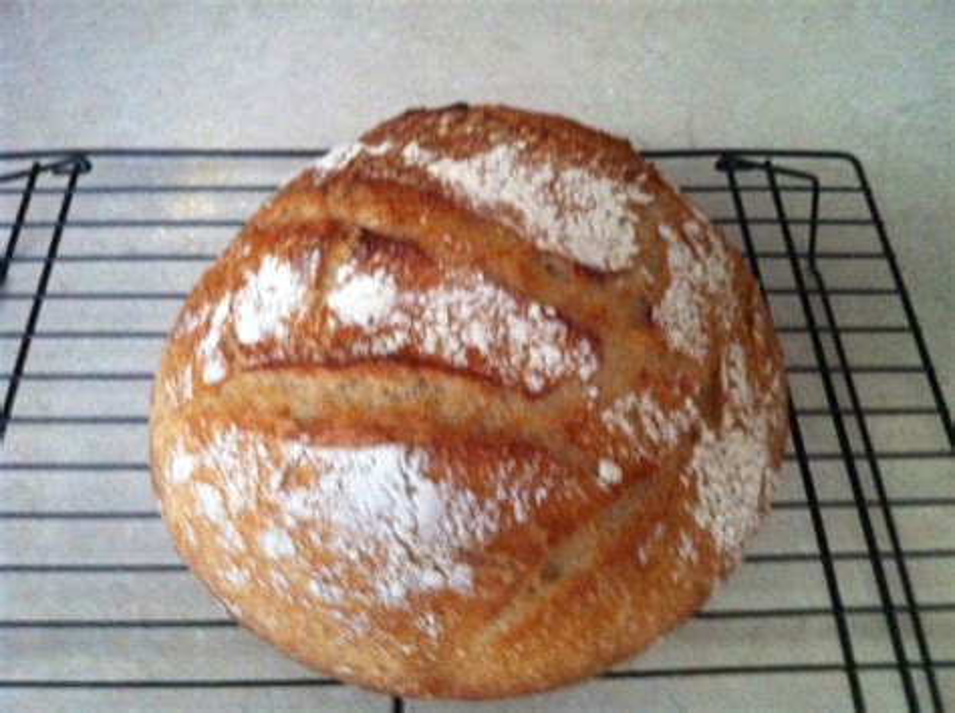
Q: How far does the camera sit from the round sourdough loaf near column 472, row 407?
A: approx. 489 mm
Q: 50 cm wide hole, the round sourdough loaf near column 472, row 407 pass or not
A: yes
